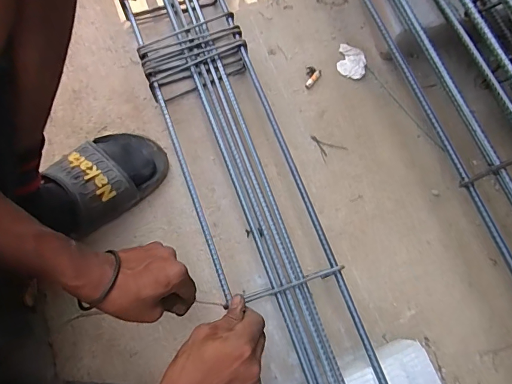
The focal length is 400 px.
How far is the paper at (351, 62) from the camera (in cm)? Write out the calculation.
Opposite edges: (351, 46), (351, 80)
Physical span: about 5.3 cm
Span in the image = 80 - 46 = 34 px
Distance = focal length * physical span / span in the image = 400 * 5.3 / 34 = 62.4 cm
